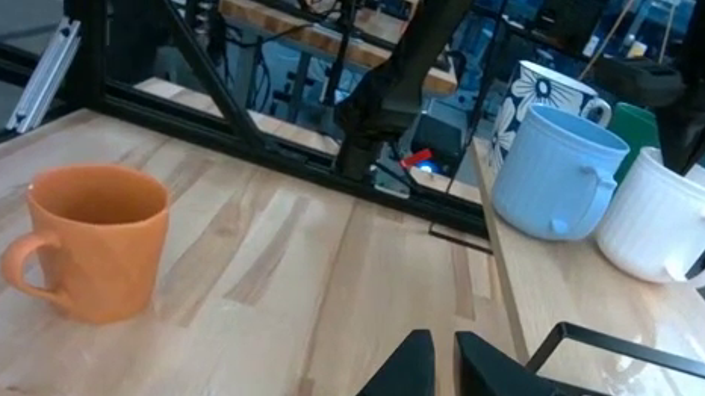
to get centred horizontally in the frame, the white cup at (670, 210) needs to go left.
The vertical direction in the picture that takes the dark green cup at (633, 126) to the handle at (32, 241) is down.
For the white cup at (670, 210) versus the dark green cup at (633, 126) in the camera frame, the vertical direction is down.
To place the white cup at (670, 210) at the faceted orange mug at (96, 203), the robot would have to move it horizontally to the left in the image.
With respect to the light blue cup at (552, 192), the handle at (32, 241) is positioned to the left in the frame.
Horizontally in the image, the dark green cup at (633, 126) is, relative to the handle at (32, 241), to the right.
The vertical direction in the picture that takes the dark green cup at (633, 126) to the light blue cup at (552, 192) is down.
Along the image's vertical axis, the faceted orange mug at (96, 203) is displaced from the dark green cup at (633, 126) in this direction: down.
